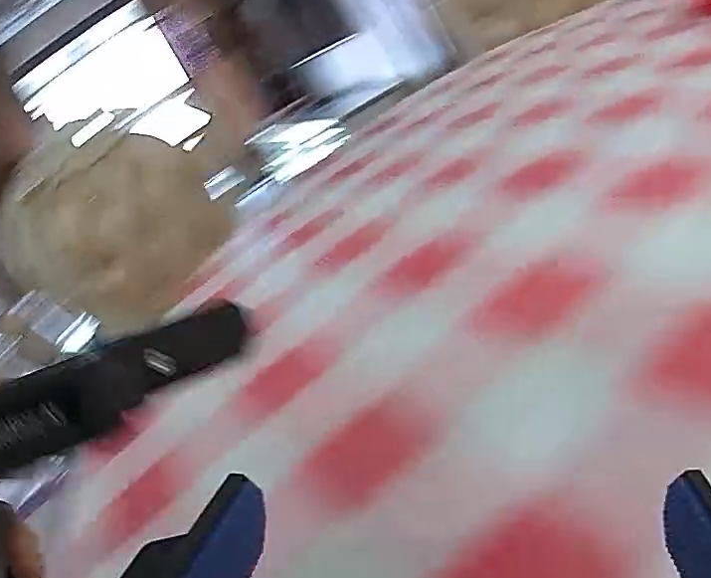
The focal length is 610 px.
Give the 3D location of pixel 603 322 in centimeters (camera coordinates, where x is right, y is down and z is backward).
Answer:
(10.9, 1.5, -25.6)

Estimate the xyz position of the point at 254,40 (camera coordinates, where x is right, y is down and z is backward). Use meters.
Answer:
(-0.953, -2.173, -5.056)

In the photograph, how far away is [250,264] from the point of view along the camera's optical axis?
2.034 feet

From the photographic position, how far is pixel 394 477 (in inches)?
9.73

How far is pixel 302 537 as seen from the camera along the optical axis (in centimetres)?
24.6

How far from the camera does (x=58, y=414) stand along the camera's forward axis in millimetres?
138

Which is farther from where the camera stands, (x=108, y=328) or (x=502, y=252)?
(x=108, y=328)

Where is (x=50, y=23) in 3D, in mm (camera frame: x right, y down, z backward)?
(-2785, -2323, -4584)

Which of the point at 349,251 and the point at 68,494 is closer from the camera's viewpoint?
the point at 68,494

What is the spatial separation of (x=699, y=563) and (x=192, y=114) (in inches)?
216.45

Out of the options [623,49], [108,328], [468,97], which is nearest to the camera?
[623,49]

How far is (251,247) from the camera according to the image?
672mm

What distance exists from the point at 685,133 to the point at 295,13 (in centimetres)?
404.5

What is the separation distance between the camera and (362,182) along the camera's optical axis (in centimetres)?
65.6

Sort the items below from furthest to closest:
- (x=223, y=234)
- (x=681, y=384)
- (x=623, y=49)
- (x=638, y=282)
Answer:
(x=223, y=234) → (x=623, y=49) → (x=638, y=282) → (x=681, y=384)

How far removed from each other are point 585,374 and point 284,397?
0.182 meters

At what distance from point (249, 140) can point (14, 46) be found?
2.407 meters

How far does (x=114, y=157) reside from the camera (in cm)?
123.5

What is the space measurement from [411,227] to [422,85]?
110.84 inches

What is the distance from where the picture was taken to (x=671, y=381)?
205 millimetres

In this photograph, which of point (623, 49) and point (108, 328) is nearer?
point (623, 49)

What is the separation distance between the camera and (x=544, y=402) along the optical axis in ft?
0.773

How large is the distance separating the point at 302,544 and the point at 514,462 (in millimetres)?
96
